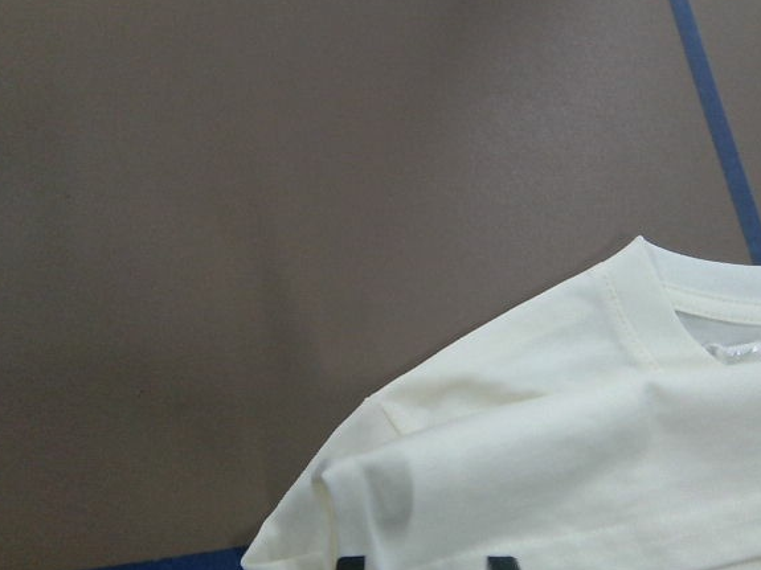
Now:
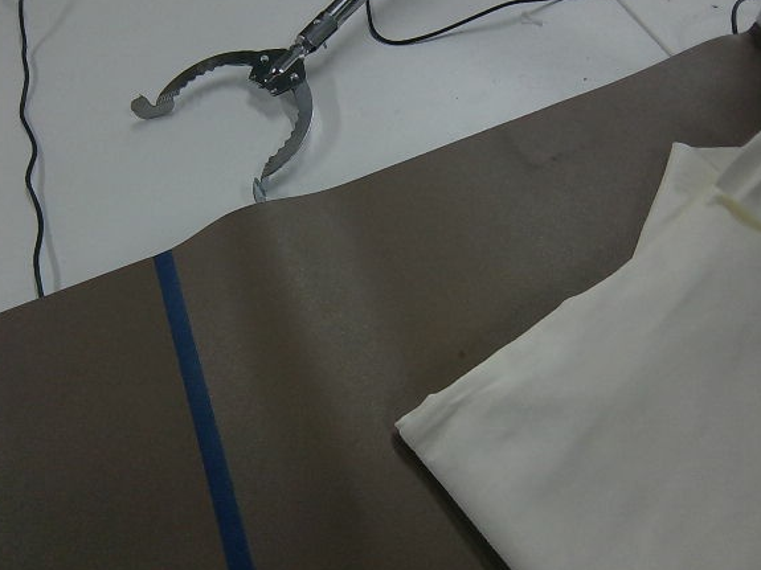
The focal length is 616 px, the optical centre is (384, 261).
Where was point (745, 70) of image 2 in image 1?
out of view
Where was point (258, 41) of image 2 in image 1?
out of view
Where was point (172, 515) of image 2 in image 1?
out of view
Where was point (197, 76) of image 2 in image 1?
out of view
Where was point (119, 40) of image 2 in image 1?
out of view
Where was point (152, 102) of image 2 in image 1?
out of view
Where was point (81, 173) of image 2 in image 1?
out of view
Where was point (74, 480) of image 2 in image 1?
out of view
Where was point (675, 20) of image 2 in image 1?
out of view
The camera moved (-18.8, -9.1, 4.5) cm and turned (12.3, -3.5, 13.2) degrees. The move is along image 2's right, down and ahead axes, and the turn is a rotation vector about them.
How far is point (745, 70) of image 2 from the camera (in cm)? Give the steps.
Match in image 1: out of view, so can't triangulate
Estimated depth ≈ 35.2 cm
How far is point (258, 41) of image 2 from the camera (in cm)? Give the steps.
Match in image 1: out of view, so can't triangulate
Estimated depth ≈ 55.7 cm
